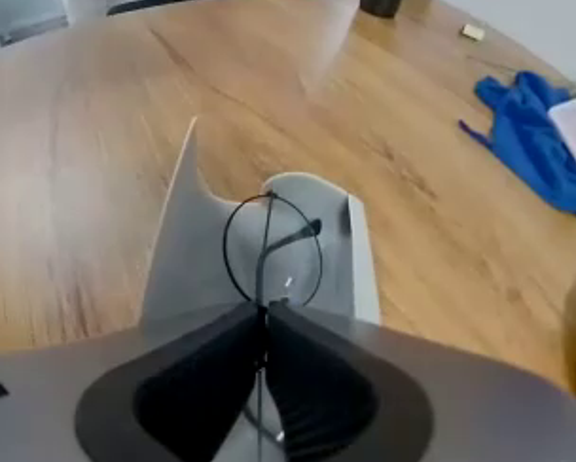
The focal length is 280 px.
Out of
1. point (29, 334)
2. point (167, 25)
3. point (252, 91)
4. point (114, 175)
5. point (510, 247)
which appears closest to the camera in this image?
point (29, 334)

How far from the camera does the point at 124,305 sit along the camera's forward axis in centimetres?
13.2

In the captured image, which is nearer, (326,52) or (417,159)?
(417,159)

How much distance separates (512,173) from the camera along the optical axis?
23.1 centimetres

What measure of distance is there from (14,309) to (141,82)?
20.7 cm

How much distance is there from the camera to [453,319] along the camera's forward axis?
0.158 meters

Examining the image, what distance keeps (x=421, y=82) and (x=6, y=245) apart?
40.4 cm

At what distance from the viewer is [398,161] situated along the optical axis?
213 millimetres

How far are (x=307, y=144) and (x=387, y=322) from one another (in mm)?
131

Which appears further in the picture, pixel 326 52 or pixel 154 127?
pixel 326 52

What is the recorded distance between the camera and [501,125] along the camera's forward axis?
0.258 metres

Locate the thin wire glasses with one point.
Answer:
(287, 231)

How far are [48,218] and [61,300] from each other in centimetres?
5.5

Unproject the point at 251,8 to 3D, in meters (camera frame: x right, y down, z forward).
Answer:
(-0.049, -0.320, 0.331)

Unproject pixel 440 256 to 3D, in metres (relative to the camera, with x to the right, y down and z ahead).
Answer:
(0.097, 0.019, 0.177)

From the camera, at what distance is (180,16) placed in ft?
0.964

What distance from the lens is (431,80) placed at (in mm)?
293

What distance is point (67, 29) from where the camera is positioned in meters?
0.249

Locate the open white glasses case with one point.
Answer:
(357,258)
